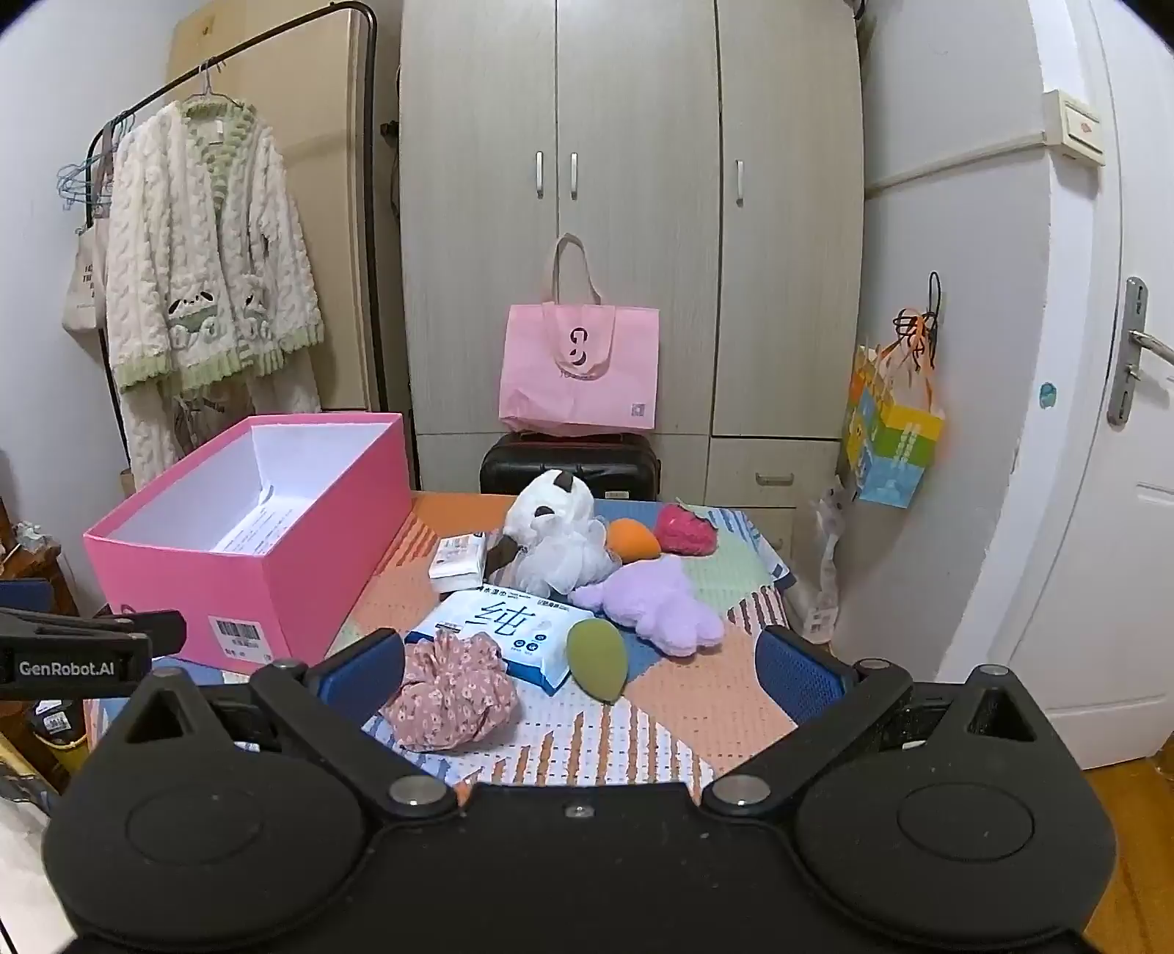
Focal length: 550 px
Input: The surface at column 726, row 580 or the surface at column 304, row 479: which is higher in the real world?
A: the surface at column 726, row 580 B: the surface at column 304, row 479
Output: B
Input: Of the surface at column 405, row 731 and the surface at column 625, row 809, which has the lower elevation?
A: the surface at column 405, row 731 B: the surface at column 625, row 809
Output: A
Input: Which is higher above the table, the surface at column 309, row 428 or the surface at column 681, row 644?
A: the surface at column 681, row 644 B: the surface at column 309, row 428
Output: B
